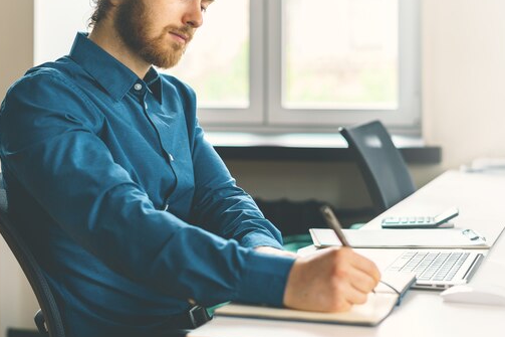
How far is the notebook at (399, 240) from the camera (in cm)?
156.1
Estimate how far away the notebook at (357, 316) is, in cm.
106.7
